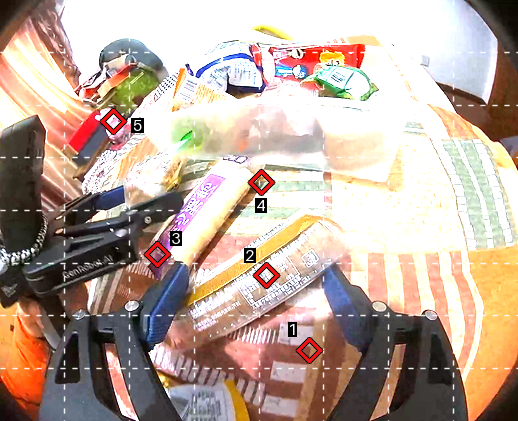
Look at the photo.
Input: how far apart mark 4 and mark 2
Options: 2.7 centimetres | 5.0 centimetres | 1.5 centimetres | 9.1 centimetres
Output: 9.1 centimetres
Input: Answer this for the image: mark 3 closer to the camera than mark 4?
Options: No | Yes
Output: Yes
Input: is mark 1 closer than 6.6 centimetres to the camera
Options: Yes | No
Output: No
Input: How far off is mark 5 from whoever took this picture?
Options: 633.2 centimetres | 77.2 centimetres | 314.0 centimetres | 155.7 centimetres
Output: 77.2 centimetres
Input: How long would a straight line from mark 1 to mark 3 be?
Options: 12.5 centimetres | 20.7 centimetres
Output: 12.5 centimetres
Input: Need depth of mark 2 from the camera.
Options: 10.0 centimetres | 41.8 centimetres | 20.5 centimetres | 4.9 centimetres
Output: 10.0 centimetres
